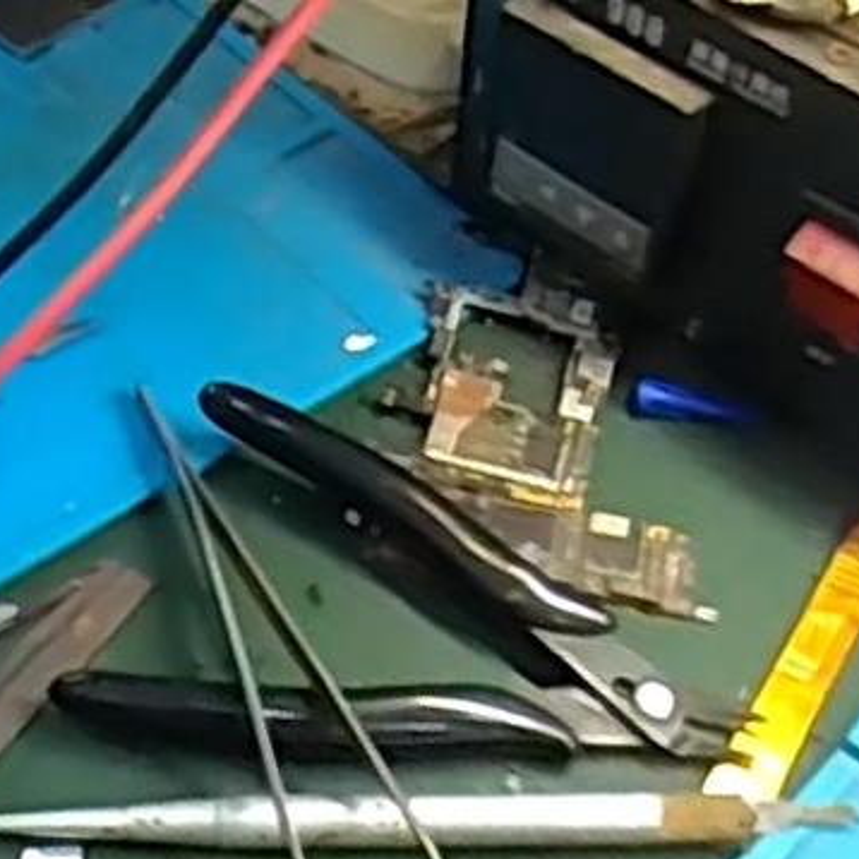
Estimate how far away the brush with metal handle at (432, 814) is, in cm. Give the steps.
Edge pixels: (0, 819), (856, 819)
Actual span ≈ 14.7 cm
Apparent span = 856 − 0 = 856 px
Focal length ≈ 1620 px
Depth = focal length × actual span / apparent span = 1620 × 14.7 / 856 = 27.8 cm
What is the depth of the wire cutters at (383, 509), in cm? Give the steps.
Edge pixels: (53, 692), (752, 718)
Actual span ≈ 13.2 cm
Apparent span = √((752 − 53)² + (718 − 692)²) = 699 px
Depth = focal length × actual span / apparent span = 1620 × 13.2 / 699 = 30.6 cm
